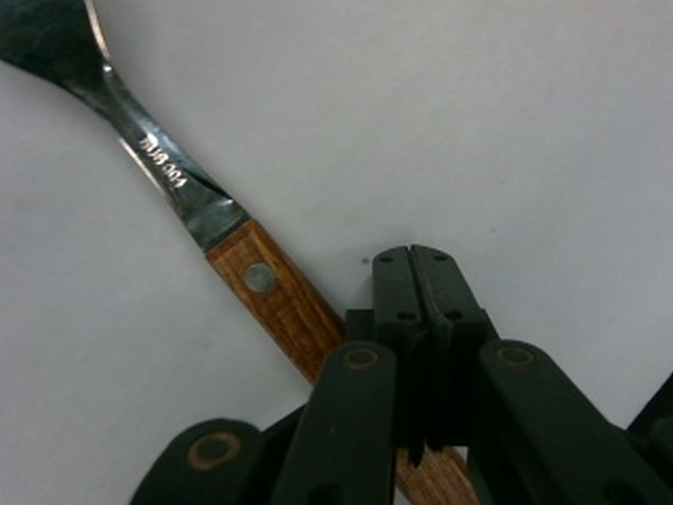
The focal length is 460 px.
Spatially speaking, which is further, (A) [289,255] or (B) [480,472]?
(A) [289,255]

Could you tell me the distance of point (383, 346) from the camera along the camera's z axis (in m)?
0.07

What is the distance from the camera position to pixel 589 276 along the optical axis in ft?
0.37

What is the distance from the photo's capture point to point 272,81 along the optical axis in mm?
105

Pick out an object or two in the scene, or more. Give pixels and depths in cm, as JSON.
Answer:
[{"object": "fork", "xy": [242, 257], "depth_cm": 10.0}]

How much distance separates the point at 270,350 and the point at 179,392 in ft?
0.07

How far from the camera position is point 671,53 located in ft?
0.37

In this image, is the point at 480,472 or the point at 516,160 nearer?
the point at 480,472

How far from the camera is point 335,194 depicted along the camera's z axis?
10.7 cm

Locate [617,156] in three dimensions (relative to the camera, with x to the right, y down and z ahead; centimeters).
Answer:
(7.3, -2.5, 11.3)

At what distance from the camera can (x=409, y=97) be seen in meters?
0.11

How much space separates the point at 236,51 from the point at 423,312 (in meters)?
0.07

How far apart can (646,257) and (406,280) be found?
0.252 feet

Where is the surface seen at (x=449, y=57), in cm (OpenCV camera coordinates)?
(2.7, -4.7, 10.8)

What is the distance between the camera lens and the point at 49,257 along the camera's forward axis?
0.10 m

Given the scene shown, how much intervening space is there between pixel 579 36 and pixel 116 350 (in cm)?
13.4

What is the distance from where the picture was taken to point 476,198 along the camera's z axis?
0.362 feet
